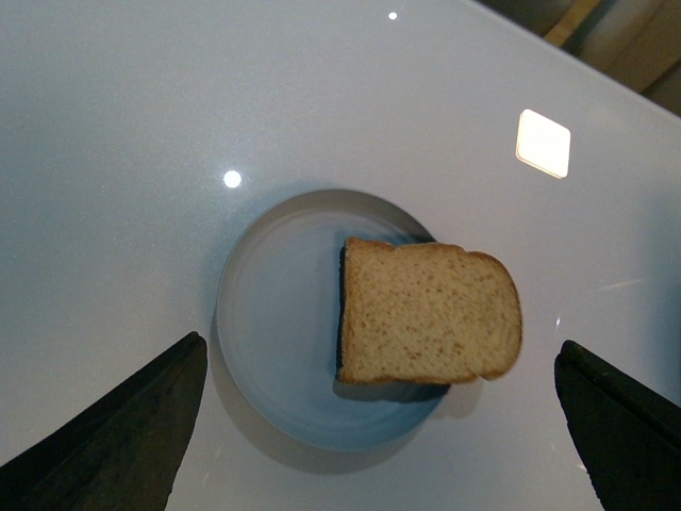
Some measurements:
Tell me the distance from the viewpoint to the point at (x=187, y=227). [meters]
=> 0.323 m from the camera.
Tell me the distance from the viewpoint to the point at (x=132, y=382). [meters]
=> 0.079 m from the camera.
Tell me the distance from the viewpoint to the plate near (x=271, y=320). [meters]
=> 0.317 m from the camera.
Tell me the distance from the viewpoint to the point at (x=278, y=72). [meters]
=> 0.395 m from the camera.
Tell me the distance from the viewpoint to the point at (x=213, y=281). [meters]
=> 0.317 m from the camera.
